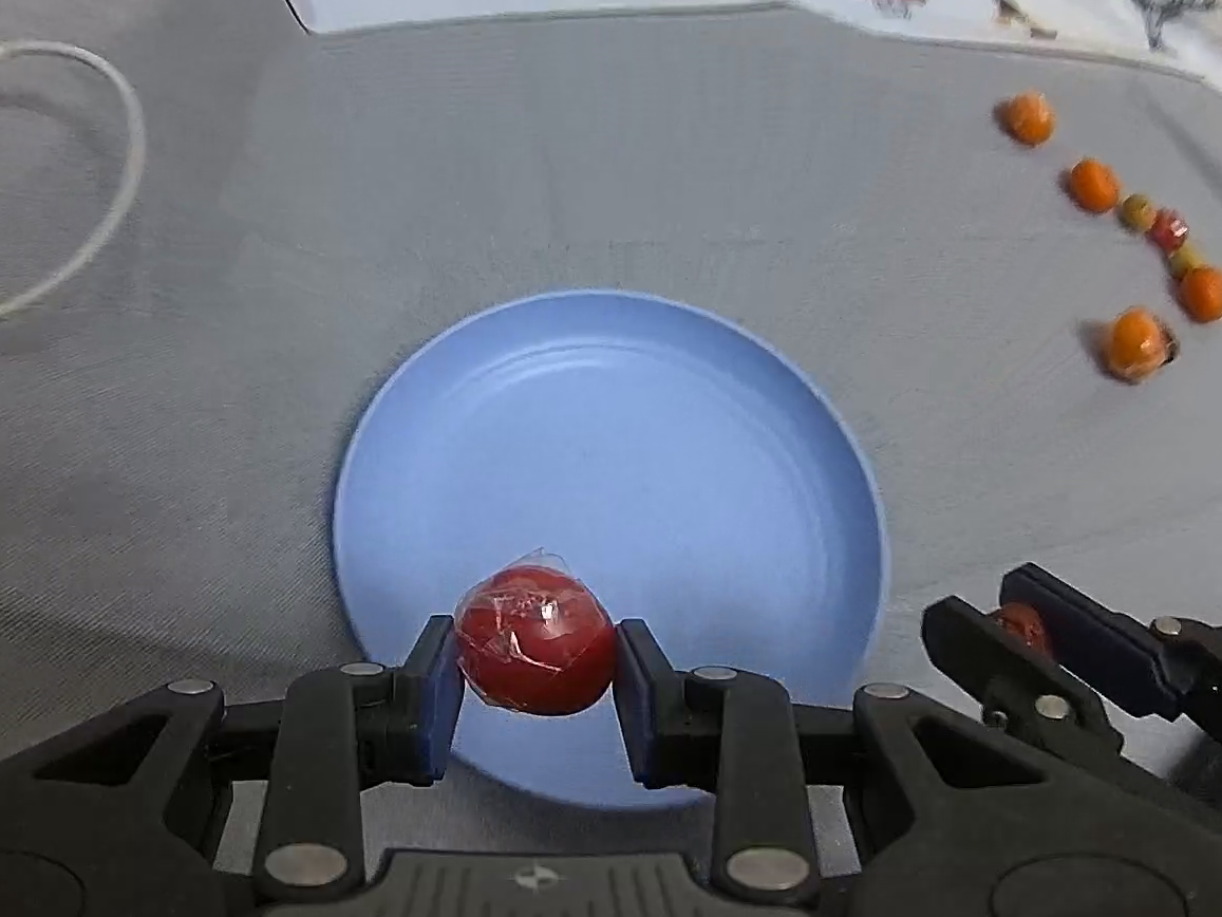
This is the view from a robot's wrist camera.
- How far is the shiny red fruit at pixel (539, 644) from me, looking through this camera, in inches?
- Approximately 5.2 in.
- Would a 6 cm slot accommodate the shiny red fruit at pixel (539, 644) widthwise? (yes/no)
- yes
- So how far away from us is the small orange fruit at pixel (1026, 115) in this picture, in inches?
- It's roughly 16.8 in from the lens.
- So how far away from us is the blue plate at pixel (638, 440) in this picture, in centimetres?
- 30.3 cm.
